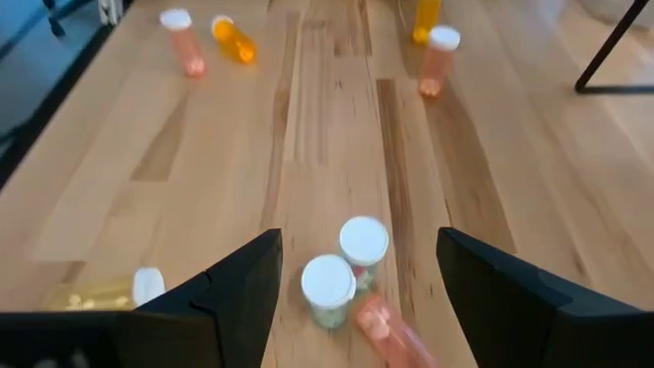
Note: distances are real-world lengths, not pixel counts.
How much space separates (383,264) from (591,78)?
313 millimetres

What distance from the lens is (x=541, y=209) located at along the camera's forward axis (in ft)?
0.84

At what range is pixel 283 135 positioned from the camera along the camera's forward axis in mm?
303

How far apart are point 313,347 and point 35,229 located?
227mm

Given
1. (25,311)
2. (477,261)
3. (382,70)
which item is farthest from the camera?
(382,70)

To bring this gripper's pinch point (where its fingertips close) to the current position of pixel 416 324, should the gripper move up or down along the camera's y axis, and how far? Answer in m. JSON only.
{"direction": "down", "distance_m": 0.070}

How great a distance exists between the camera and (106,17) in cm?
41.4

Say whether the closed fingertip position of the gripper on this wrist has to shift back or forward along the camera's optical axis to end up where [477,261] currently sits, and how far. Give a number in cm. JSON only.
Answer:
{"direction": "back", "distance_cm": 2.8}

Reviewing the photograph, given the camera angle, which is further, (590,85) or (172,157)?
(590,85)

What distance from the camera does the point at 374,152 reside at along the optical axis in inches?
11.41

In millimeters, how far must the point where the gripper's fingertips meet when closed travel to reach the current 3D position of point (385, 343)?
122

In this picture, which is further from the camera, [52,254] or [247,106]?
[247,106]

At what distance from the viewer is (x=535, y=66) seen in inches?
14.16

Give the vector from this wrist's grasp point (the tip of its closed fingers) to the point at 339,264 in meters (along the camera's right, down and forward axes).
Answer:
(-0.007, 0.022, 0.060)

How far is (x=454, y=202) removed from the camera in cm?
26.0

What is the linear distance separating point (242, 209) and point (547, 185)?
24.6cm

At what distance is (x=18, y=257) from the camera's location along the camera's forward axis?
0.23 metres

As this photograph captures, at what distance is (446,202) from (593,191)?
122mm

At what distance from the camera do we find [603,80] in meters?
0.35

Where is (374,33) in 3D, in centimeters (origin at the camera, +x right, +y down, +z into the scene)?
(5.0, -18.2, 39.9)

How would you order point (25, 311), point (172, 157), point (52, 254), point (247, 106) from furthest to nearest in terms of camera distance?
point (247, 106)
point (172, 157)
point (52, 254)
point (25, 311)

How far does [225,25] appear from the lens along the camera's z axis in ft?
1.22

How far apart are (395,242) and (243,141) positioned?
0.527ft

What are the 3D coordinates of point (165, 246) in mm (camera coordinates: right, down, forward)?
(-122, 45, 239)

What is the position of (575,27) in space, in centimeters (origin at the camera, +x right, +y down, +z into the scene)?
(29.9, -19.4, 40.4)

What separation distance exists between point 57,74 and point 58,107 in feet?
0.20

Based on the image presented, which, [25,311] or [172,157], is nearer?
[25,311]
